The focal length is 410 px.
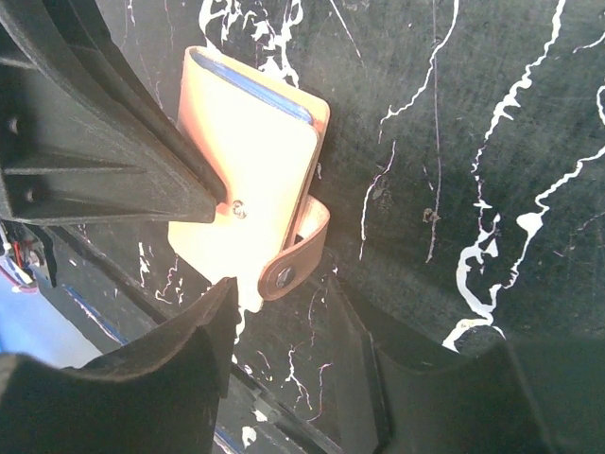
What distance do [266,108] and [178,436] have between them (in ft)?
0.403

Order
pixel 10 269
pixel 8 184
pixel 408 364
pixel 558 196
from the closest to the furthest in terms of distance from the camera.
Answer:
pixel 408 364 < pixel 558 196 < pixel 8 184 < pixel 10 269

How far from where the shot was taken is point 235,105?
166 millimetres

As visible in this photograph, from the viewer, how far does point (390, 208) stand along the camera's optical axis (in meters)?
0.160

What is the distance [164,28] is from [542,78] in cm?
16.3

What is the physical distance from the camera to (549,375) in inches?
1.28

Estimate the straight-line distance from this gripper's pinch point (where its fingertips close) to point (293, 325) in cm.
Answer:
8.0

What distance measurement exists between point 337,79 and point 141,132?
7.6 cm

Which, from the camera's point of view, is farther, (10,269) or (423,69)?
(10,269)

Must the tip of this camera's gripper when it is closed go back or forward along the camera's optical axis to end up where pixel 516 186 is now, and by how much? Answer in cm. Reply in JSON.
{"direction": "back", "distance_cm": 1.8}

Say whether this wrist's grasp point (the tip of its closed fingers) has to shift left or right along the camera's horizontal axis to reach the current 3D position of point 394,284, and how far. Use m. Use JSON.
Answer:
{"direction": "right", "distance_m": 0.046}

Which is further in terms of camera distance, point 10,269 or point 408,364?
point 10,269

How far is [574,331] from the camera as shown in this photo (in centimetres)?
13.7

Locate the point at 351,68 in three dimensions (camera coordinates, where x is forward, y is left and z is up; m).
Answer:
(0.148, -0.017, 0.057)

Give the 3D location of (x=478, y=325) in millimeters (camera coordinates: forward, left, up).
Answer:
(156, -66, -37)

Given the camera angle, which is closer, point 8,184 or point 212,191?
point 8,184

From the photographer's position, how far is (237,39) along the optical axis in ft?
0.564

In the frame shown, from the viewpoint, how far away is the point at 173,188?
0.547ft

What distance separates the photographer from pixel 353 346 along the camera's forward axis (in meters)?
0.089

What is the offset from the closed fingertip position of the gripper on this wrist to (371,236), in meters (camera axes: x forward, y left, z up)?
(0.021, -0.036, 0.017)

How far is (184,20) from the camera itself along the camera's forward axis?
0.185m

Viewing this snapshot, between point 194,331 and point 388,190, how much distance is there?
0.314ft

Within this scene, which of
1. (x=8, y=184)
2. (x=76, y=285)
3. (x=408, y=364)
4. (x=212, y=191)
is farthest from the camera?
(x=76, y=285)

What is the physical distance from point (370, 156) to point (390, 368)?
105 mm

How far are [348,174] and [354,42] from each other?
0.159 ft

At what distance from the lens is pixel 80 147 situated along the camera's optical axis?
0.501ft

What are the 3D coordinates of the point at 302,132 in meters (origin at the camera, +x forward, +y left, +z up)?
(0.154, 0.000, 0.035)
